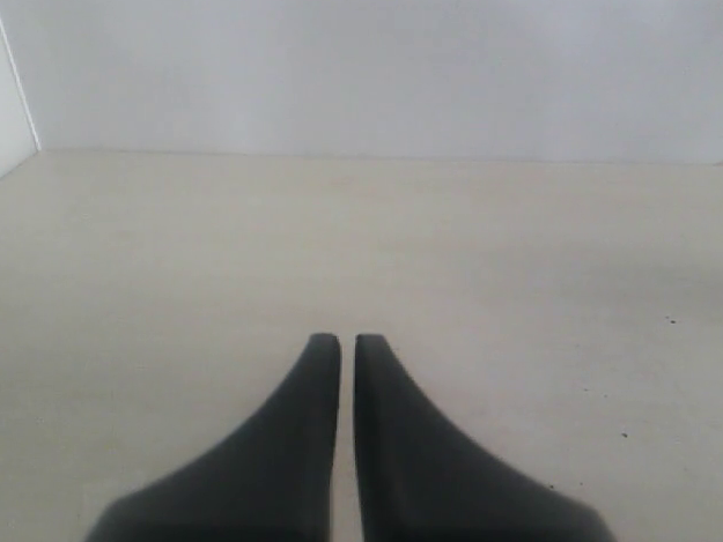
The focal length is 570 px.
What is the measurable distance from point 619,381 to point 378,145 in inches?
16.56

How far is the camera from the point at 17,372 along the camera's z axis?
41.5 cm

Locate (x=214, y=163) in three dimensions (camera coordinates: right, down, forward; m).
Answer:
(-0.188, -0.138, 0.723)

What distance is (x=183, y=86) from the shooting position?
2.249ft

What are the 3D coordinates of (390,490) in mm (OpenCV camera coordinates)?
(3, 24, 63)

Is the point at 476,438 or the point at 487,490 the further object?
the point at 476,438

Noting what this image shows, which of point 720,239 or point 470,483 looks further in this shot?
point 720,239

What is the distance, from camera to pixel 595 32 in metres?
0.611

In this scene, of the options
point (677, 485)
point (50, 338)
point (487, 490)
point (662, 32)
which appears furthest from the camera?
point (662, 32)

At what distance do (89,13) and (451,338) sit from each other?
0.555m

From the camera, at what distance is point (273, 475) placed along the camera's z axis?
0.213ft

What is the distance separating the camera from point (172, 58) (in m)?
0.666

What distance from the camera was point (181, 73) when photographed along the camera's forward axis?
0.677 metres

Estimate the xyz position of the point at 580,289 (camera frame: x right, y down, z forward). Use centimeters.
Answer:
(18.4, 1.5, 48.4)

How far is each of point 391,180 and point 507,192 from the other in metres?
0.133

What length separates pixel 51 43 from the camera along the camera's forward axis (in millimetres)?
668

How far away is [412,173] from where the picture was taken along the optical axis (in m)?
0.686

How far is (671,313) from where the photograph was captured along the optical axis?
1.494 feet

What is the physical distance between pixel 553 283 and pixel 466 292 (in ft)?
0.250

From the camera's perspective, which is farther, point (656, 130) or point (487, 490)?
point (656, 130)

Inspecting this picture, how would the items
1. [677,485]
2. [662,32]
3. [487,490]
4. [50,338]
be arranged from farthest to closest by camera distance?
[662,32] → [50,338] → [677,485] → [487,490]

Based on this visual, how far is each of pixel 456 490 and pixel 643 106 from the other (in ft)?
2.304

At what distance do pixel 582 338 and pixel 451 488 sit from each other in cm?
40.2
